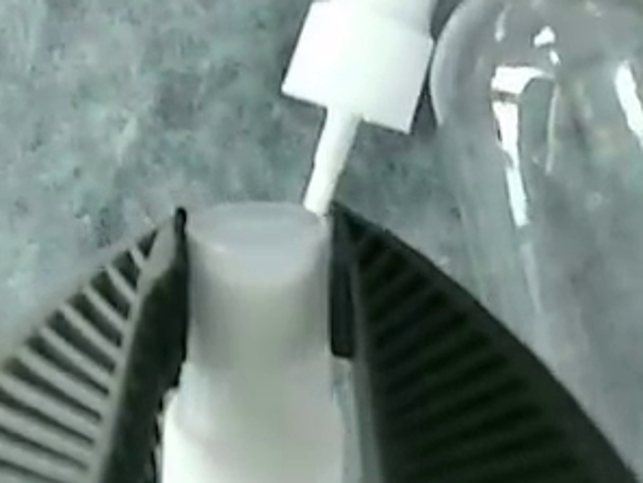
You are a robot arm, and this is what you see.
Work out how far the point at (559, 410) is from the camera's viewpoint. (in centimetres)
9.8

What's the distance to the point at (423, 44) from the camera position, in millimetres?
155

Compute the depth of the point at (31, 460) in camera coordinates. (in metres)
0.092

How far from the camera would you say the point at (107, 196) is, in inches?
6.8

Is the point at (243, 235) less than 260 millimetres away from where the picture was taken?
yes

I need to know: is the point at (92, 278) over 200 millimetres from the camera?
no

